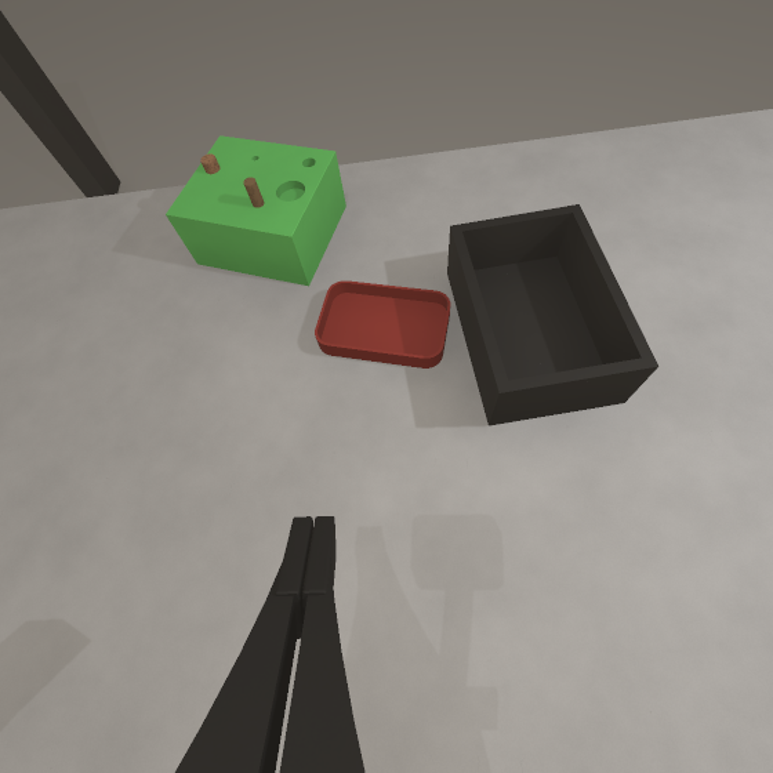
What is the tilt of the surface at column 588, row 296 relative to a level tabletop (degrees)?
90
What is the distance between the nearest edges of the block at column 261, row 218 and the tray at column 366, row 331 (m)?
0.025
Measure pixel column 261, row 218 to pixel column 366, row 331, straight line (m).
0.115
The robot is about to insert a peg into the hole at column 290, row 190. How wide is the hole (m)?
0.023
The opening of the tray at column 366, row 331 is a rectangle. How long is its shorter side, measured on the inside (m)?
0.057
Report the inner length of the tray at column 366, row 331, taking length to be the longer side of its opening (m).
0.093
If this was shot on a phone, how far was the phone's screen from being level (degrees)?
27
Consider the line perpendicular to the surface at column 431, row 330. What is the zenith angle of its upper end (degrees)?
0
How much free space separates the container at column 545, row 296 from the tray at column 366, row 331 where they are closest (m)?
0.006
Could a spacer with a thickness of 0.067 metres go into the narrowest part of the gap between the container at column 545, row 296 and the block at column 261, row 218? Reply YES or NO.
YES
